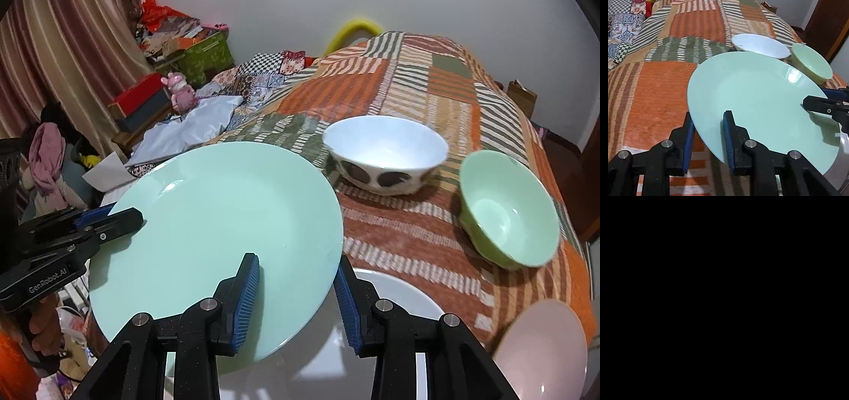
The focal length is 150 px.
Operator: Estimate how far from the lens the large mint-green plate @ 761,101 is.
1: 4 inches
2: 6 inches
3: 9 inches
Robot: 2
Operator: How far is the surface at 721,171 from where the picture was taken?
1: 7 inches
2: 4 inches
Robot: 1
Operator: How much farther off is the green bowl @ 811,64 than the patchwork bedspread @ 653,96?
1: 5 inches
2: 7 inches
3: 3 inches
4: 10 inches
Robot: 2
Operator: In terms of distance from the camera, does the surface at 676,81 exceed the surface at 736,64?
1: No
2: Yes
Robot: 2
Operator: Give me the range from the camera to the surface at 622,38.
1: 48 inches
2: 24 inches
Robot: 2
